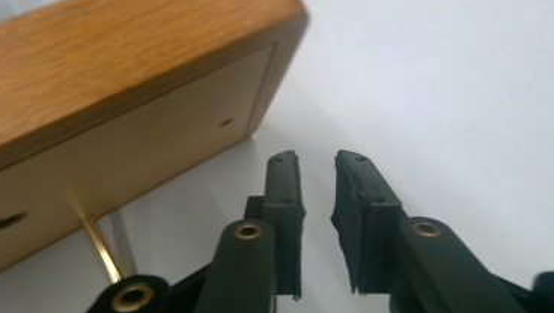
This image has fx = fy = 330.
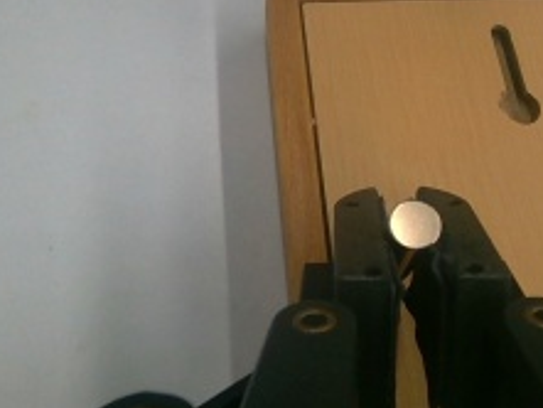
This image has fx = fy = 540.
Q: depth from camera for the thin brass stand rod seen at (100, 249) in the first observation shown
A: 5.9 in
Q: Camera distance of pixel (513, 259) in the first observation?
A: 5.6 in
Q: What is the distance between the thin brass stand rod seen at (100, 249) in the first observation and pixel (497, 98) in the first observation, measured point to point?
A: 8.9 in
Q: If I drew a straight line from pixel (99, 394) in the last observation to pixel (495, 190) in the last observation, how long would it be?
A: 3.5 in
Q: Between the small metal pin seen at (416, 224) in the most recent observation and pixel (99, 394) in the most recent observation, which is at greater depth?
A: pixel (99, 394) in the most recent observation
